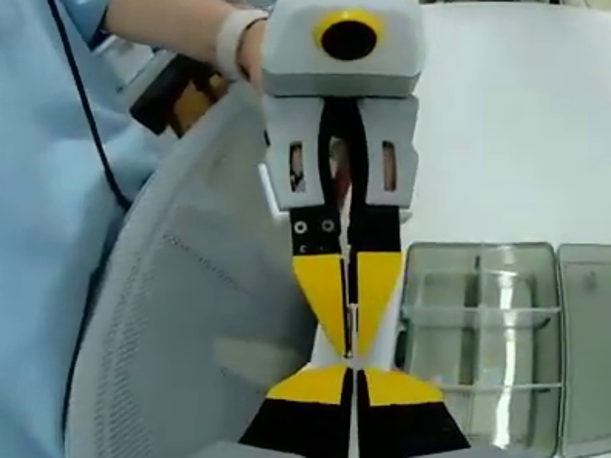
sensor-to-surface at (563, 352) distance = 0.154m.
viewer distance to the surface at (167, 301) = 0.249m.
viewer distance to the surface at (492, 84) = 0.359m.
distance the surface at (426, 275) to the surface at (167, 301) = 0.220m.
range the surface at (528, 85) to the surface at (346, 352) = 0.425m.
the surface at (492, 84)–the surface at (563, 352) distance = 0.360m.
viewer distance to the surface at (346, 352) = 0.134m.
